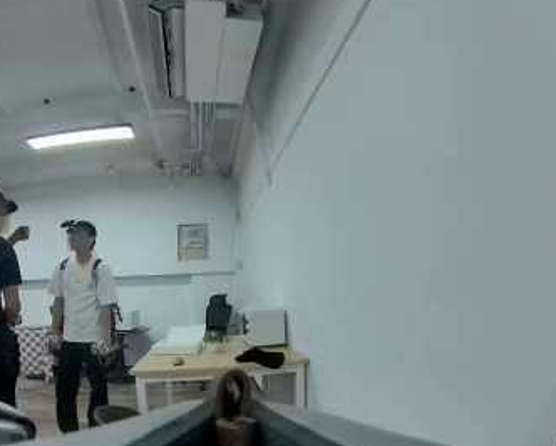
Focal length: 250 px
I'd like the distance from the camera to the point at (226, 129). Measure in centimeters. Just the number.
318.6
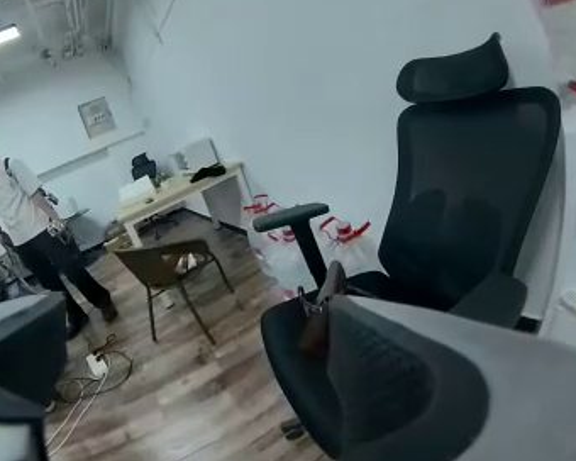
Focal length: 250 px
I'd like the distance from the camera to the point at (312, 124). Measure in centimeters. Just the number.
122.4
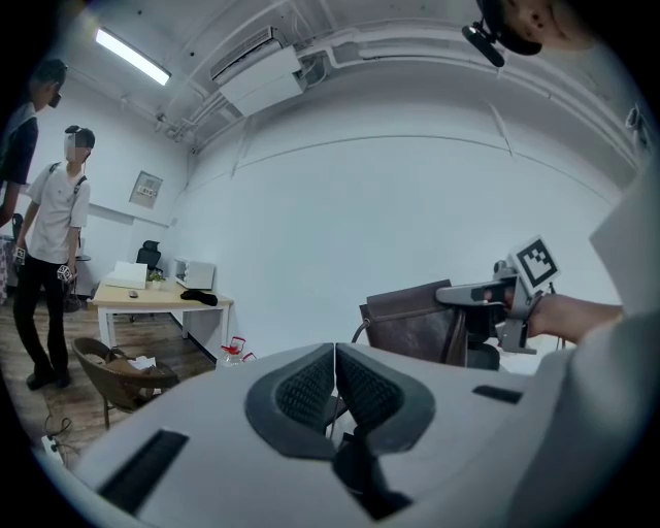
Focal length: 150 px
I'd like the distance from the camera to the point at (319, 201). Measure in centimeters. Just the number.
101.7
